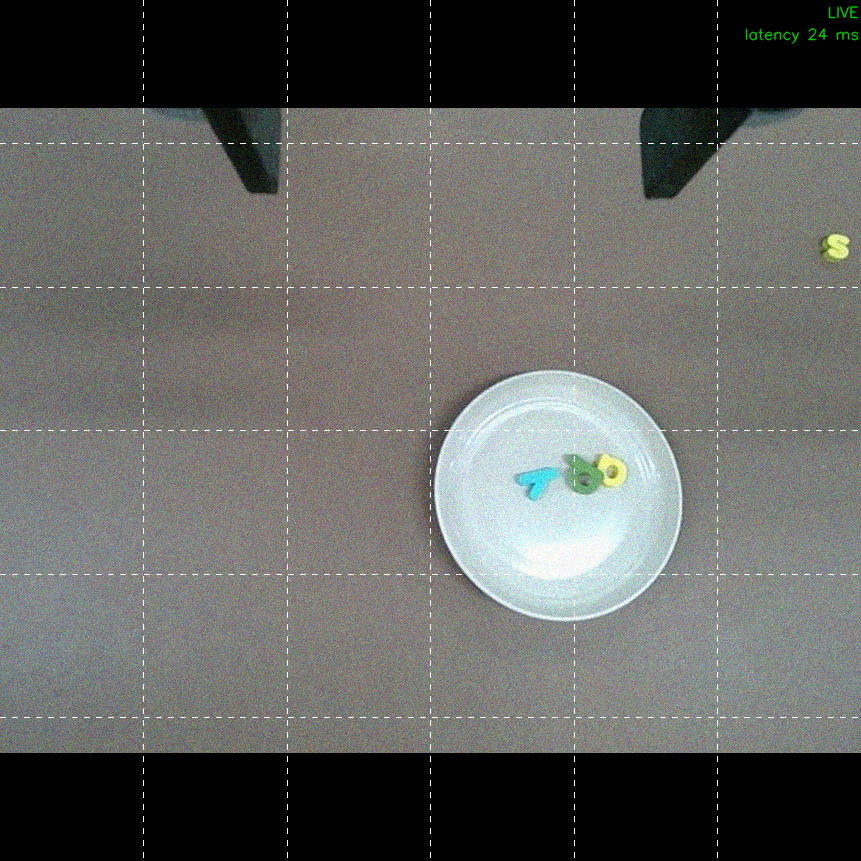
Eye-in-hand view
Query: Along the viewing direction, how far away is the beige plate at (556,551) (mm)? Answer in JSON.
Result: {"value_mm": 499}
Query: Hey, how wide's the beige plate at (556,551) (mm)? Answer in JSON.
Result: {"value_mm": 200}
